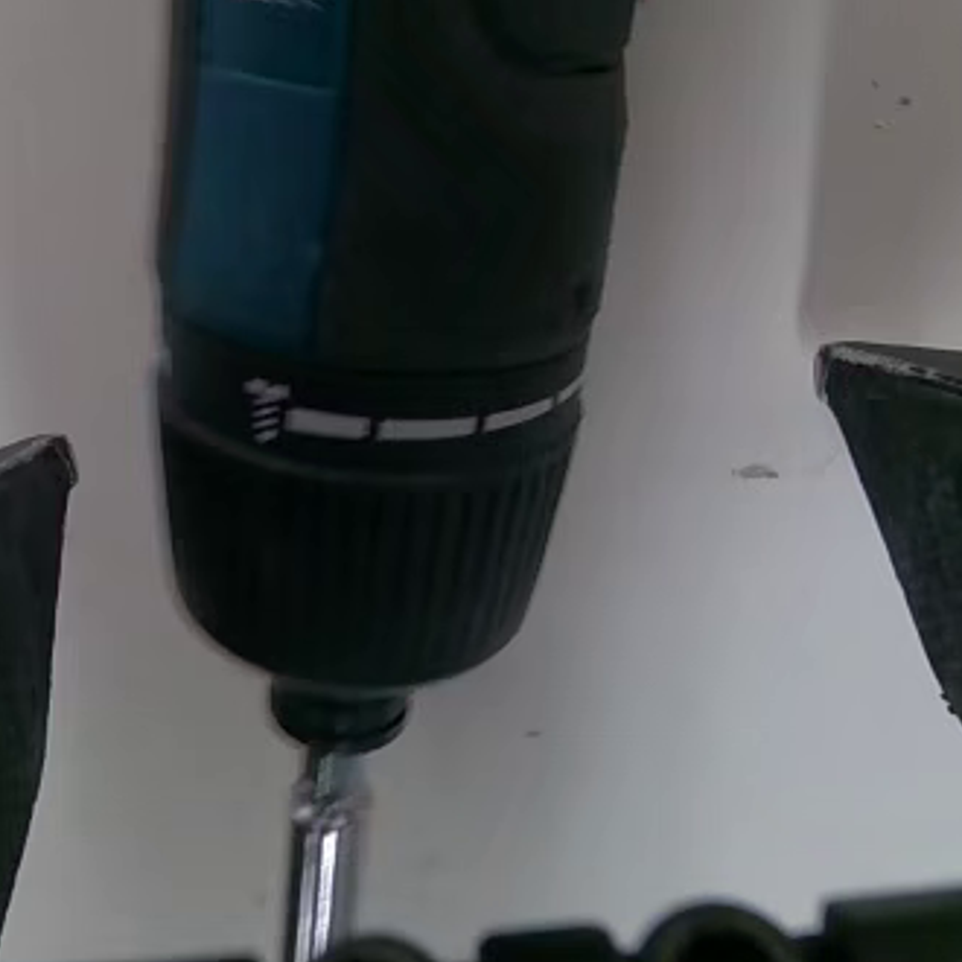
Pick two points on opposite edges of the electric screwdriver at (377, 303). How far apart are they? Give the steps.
Physical size ≈ 3.6 cm
Edge pixels: (163, 293), (597, 314)
Size in pixels = sqrt((597 - 163)^2 + (314 - 293)^2) = 435 px
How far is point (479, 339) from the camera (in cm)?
8.9
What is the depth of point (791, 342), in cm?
10.9
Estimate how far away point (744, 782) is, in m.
0.118
